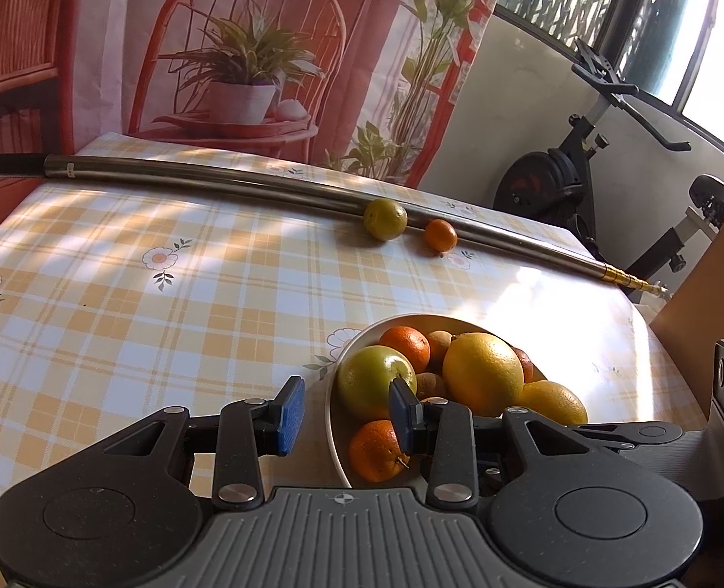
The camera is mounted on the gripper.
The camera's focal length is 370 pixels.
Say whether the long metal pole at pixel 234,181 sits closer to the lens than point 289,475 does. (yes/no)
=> No
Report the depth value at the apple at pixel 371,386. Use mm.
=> 198 millimetres
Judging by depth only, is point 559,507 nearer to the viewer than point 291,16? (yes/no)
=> Yes
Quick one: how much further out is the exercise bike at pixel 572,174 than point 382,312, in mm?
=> 800 millimetres
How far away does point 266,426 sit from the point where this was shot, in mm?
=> 96 millimetres
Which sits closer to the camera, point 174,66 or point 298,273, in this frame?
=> Point 298,273
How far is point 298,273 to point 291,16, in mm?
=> 546 millimetres
